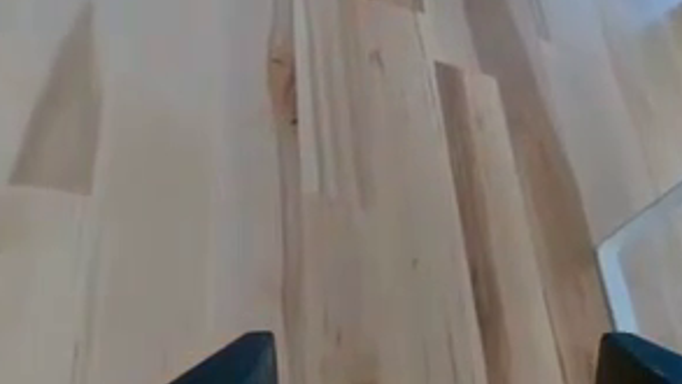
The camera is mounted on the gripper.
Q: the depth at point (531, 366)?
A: The camera is 35.9 centimetres from point (531, 366).
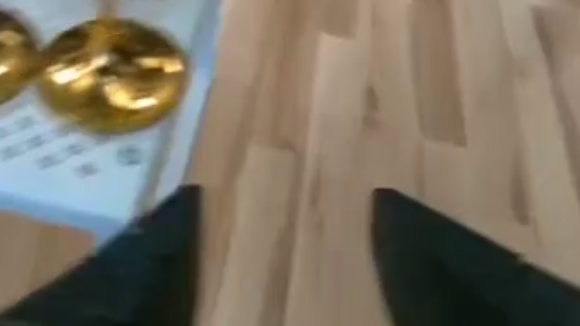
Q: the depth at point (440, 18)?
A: The camera is 57.2 centimetres from point (440, 18).
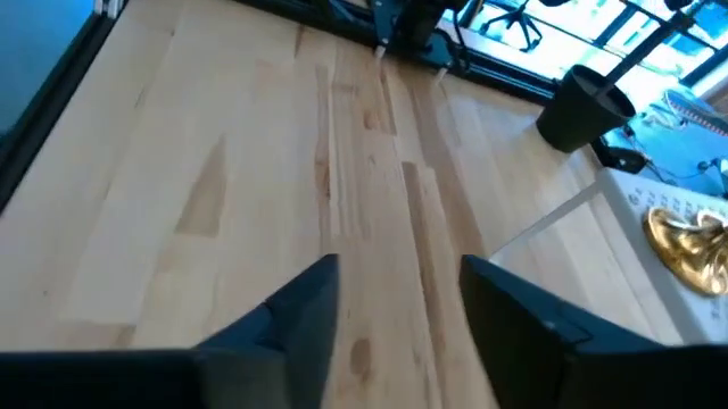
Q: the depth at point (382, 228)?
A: The camera is 36.2 centimetres from point (382, 228).
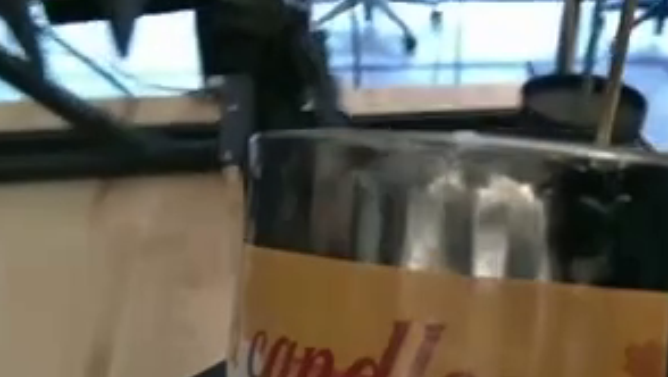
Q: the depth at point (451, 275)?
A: The camera is 5.8 centimetres from point (451, 275).
